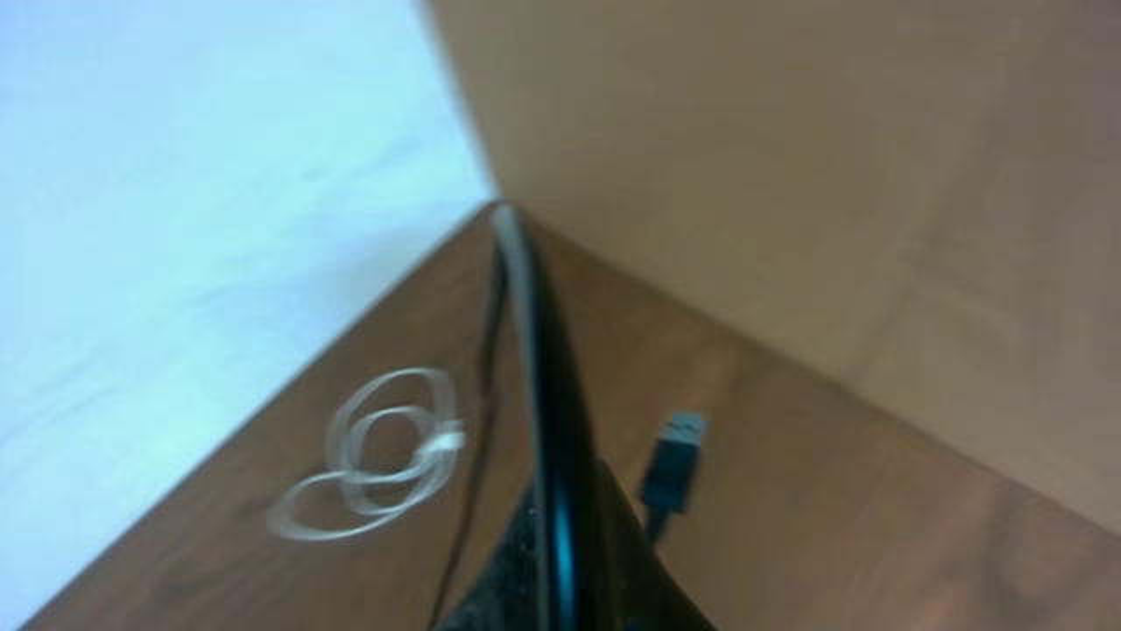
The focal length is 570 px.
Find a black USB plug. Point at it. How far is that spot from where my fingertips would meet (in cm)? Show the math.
Where the fingertips would meet: at (554, 521), depth ≈ 9.5 cm
Black USB plug: at (668, 481), depth ≈ 44.8 cm
Ahead = object depth − fingertip depth = 44.8 − 9.5 = 35.3 cm
Right of the fingertips ≈ 8.9 cm
Down from the fingertips ≈ 9.8 cm
Distance = √(ahead² + right² + down²) = √(35.3² + 8.9² + 9.8²) = 37.7 cm
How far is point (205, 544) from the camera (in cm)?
47.6
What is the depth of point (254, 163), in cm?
44.0
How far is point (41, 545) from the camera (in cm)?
44.2
